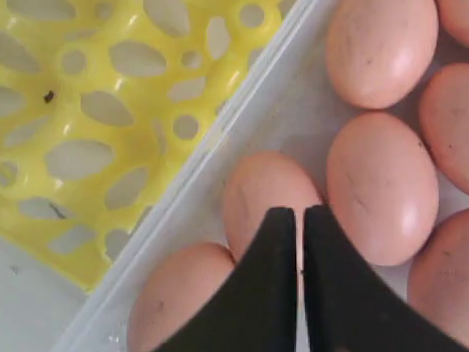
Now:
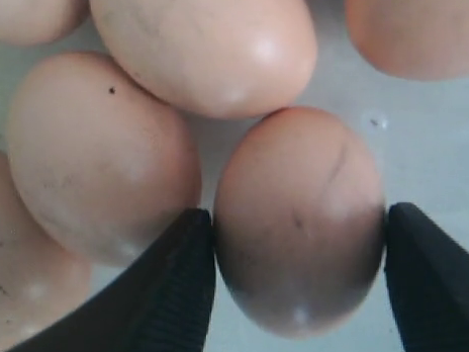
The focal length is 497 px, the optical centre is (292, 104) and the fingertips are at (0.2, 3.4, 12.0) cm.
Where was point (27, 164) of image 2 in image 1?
[362, 165]
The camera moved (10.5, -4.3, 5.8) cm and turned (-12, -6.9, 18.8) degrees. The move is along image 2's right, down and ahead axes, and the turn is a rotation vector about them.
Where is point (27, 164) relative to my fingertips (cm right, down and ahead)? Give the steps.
Match in image 1: (362, 165)
Lens distortion: small
Corrected for the turn = (362, 165) rotated by (12, 6.9, -18.8) degrees = (423, 26)
Disparity in x = 423 - 27 = 396 px
Pixels from centre = 423 - 292 = 131 px
Depth = (focal length * move right - pixels from centre * move ahead) / disparity = (497 * 10.5 - 131 * 5.8) / 396 = (5218.5 - 759.8) / 396 = 4458.7 / 396 = 11.3 cm
Right of the camera = (x - centre x) * depth / focal length = (27 - 292) * 11.3 / 497 = -6.0 cm
Down from the camera = (y - centre y) * depth / focal length = (164 - 104) * 11.3 / 497 = 1.4 cm
From the fingertips = (right, down, depth) - fingertips = (-6.0, 1.4, 11.3) - (0.2, 3.4, 12.0) = (-6.2, -2.0, -0.7) cm
Between the fingers? no
